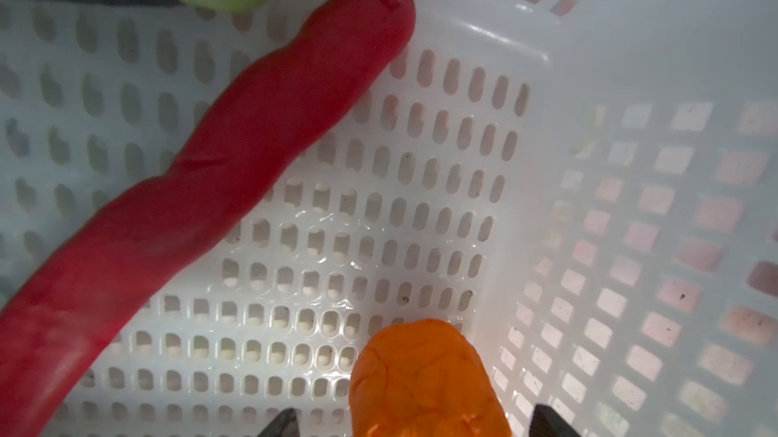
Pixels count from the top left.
**Question:** Once the photo is flipped left to right, which side of the frame holds the thin red chili seen at (207, 178), left or right?
**Answer:** right

**Question:** Which side edge of the image, left or right, would the white perforated basket seen at (645, 233) reach if pushed sideways along the longest route out?
**Answer:** left

**Question:** Would a small leftward shift of the gripper, as seen by the wrist camera, take it away from or toward the thin red chili seen at (207, 178)?
**Answer:** toward

